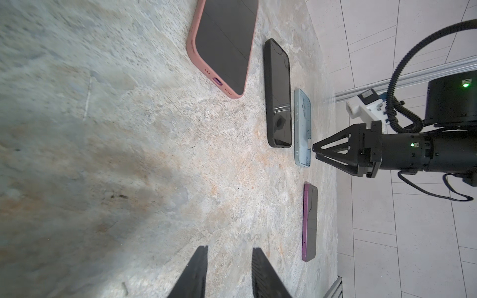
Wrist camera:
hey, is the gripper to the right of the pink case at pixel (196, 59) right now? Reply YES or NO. YES
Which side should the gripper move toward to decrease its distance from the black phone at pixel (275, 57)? Right
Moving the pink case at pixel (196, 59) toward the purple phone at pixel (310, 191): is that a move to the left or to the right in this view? Right
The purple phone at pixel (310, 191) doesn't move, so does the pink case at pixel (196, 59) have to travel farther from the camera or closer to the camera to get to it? Farther
